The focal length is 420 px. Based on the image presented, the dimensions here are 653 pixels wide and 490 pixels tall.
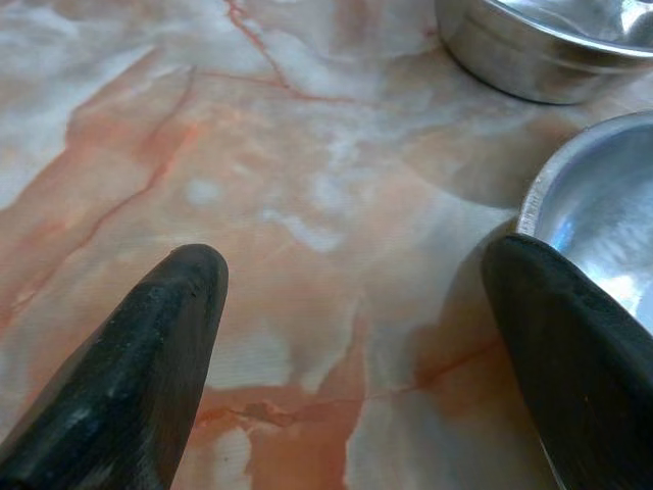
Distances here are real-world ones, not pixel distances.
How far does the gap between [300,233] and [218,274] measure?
0.193 ft

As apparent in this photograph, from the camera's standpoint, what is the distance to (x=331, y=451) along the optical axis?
114 mm

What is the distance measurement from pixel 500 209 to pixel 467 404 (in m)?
0.076

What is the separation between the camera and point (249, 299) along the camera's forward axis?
13.4 cm

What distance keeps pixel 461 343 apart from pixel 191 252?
0.291ft

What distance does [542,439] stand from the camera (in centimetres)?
7.7

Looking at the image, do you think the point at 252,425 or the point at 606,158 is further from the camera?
the point at 606,158

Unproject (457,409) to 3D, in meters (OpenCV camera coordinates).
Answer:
(0.037, 0.049, 0.122)

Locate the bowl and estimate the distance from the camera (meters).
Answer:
(541, 46), 0.152 meters

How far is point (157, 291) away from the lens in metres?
0.072

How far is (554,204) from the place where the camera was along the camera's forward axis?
138 mm

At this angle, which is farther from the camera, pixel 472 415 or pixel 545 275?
pixel 472 415

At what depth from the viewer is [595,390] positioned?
6.4 centimetres

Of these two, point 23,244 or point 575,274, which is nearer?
point 575,274

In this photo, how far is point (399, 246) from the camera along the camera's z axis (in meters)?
0.149

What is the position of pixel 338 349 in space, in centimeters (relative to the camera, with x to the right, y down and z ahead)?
(0.2, 3.3, 12.8)

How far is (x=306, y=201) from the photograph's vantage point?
15.6 cm

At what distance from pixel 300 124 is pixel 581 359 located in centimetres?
14.1
